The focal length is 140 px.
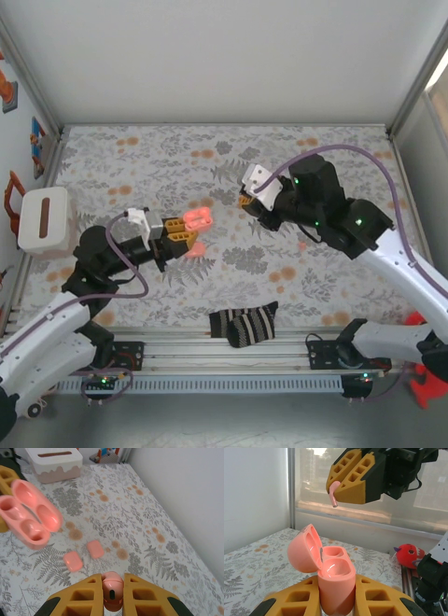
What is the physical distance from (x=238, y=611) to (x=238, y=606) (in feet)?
0.05

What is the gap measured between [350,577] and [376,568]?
1.835ft

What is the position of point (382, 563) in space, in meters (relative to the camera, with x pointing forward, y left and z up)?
(0.630, -0.221, -0.142)

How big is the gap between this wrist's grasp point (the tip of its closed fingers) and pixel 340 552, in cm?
2.1

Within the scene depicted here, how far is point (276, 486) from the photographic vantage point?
0.80m

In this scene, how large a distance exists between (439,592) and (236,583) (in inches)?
24.50

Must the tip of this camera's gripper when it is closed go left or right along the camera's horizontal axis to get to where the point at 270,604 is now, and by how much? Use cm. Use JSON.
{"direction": "left", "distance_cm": 3.1}

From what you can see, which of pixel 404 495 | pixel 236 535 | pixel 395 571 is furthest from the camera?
pixel 404 495

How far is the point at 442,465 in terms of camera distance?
0.61 meters

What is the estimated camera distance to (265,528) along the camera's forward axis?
0.79 metres

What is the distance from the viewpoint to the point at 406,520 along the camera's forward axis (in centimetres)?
74.1

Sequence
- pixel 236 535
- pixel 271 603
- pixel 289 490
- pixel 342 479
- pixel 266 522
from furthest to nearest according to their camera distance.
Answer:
1. pixel 289 490
2. pixel 266 522
3. pixel 236 535
4. pixel 342 479
5. pixel 271 603

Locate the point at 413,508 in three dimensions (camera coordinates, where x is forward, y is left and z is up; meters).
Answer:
(0.711, -0.413, 0.120)

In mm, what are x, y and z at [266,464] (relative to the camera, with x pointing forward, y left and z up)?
(700, 351, 348)

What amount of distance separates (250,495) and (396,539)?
803 millimetres

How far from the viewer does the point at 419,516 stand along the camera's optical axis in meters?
0.71

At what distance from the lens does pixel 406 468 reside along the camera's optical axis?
0.545 ft

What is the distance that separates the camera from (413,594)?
1.526ft

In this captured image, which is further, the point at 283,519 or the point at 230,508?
the point at 283,519

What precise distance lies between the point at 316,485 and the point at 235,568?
1.962ft

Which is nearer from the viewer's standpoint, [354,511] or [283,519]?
[354,511]

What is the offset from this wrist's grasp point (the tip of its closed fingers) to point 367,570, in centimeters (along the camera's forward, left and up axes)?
(47.4, -13.2, -12.3)

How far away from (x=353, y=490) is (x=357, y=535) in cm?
71.2

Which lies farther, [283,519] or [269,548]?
[283,519]

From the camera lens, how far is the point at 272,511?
80.8cm

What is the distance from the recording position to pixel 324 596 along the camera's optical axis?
7.1 centimetres

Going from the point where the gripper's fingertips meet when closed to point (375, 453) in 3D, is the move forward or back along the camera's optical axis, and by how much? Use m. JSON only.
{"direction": "forward", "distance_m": 0.066}
